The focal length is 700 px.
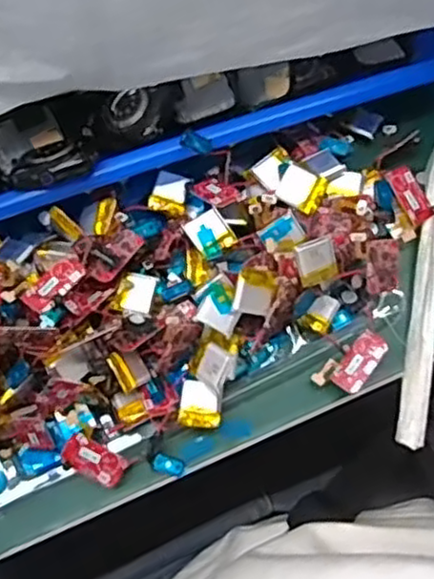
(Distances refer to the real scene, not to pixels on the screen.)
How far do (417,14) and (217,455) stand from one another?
222mm

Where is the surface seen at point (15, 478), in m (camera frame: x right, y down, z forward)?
(-0.092, 0.085, 0.324)

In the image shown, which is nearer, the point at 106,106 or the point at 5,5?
the point at 5,5

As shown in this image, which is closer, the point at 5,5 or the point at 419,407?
the point at 5,5

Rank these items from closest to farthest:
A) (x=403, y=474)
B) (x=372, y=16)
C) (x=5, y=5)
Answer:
(x=5, y=5)
(x=372, y=16)
(x=403, y=474)

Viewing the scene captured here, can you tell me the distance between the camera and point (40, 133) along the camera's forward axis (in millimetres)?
354

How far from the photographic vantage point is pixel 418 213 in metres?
0.354

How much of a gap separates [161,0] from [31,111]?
0.327 feet

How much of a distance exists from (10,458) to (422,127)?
26.9 centimetres

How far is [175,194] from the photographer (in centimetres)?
35.2

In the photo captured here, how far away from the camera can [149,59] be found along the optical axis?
0.303 metres

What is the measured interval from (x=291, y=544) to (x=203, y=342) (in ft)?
0.454

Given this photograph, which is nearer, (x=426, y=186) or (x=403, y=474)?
(x=426, y=186)

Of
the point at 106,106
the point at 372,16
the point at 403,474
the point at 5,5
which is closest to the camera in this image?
the point at 5,5

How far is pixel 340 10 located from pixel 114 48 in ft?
0.335

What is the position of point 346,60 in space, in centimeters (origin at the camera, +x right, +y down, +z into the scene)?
(6.7, -11.9, 36.1)

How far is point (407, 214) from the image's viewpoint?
1.157 ft

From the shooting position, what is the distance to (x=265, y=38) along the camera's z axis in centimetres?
31.0

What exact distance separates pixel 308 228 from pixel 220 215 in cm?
4.2

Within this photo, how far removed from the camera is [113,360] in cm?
31.3

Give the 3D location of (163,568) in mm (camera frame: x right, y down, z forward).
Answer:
(-37, 188, 492)

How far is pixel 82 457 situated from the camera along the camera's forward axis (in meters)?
0.318

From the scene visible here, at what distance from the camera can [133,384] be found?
0.317 meters
